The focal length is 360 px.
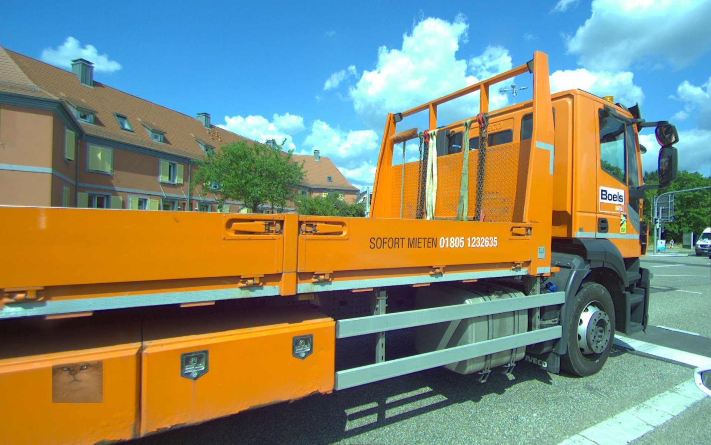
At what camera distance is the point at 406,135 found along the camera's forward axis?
484 cm

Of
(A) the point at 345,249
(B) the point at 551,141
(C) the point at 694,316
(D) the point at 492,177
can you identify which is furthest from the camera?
(C) the point at 694,316

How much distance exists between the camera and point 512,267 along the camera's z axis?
118 inches

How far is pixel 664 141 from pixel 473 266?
310cm

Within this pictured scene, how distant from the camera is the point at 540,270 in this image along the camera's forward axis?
326 centimetres

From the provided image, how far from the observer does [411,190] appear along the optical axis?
4.83 meters

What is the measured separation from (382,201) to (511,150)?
2.10 meters

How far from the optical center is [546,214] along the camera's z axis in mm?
3869

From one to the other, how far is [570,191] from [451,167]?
4.05 feet

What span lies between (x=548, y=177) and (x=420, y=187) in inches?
57.6

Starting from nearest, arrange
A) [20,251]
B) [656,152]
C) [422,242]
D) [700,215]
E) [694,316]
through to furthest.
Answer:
1. [20,251]
2. [422,242]
3. [656,152]
4. [694,316]
5. [700,215]

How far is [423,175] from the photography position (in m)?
4.55

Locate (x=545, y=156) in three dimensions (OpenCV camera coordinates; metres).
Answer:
(1.67, -0.59, 3.26)

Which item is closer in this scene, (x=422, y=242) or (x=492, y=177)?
(x=422, y=242)

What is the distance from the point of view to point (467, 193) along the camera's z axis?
3992mm

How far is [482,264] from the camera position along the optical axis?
9.14ft

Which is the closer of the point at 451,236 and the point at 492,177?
the point at 451,236

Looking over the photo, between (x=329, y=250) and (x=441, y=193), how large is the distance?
264cm

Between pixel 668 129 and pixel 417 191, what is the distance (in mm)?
2795

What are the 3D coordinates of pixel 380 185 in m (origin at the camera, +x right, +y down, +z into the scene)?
(0.32, -0.54, 5.27)

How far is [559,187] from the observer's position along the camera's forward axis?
3.69 metres

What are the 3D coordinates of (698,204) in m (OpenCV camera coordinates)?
(58.00, -3.31, 62.09)

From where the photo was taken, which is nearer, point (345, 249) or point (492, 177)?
point (345, 249)
